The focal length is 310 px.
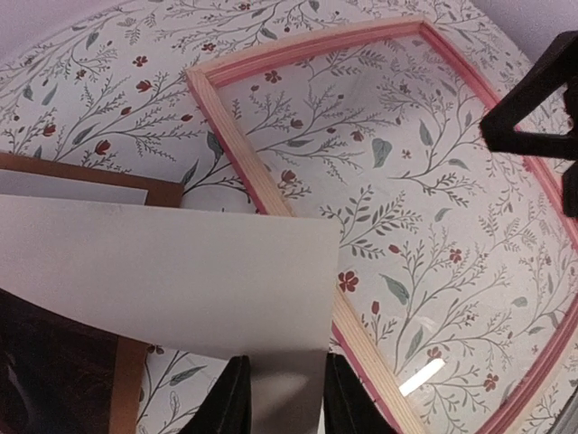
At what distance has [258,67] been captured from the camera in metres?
0.273

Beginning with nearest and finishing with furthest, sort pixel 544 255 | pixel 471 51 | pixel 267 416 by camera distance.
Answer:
pixel 267 416 → pixel 544 255 → pixel 471 51

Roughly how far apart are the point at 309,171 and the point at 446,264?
5.55 inches

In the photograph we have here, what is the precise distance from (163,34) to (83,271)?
297 millimetres

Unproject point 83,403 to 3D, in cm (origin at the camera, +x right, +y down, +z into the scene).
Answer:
(-14.6, 13.7, 15.9)

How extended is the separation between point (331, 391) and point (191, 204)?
0.591ft

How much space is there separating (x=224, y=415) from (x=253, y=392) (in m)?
0.034

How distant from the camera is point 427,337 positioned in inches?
8.33

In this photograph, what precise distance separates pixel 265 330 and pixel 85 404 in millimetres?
182

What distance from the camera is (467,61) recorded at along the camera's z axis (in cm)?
32.3

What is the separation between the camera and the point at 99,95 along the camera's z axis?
251mm

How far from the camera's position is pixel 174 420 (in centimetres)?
17.0

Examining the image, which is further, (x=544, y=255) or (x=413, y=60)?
(x=413, y=60)

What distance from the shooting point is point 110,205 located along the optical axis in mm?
102

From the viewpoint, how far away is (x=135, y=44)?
0.279 m

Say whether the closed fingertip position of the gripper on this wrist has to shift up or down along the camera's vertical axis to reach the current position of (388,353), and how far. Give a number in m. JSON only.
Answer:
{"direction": "down", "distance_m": 0.053}

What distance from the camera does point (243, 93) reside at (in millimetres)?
268

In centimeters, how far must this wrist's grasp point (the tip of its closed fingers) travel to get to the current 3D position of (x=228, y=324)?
2.5

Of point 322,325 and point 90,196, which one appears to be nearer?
point 322,325

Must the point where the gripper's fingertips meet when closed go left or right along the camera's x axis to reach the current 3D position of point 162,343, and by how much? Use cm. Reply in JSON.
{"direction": "left", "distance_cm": 4.4}

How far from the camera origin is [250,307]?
95 millimetres

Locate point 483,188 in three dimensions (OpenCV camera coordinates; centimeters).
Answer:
(20.0, -2.4, 26.8)

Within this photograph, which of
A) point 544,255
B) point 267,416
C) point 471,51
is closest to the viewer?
point 267,416

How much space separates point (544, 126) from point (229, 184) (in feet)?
1.461

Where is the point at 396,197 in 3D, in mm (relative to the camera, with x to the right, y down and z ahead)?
(94, -13, 250)

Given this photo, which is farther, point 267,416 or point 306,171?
point 306,171

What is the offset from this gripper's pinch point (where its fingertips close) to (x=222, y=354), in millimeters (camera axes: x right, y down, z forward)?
(-22, -4, 1)
